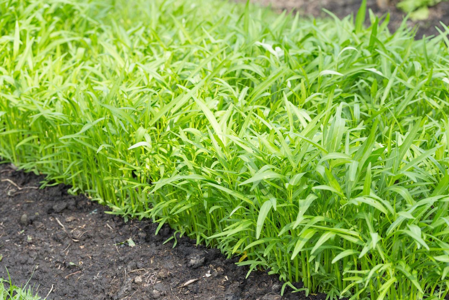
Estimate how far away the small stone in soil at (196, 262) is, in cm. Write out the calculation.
Opposite edges: (188, 261), (204, 261)
True span ≈ 7.8 cm
Span in pixels = 204 - 188 = 16 px
Focal length ≈ 450 px
Distance = focal length · true span / span in pixels = 450 · 7.8 / 16 = 219.4 cm
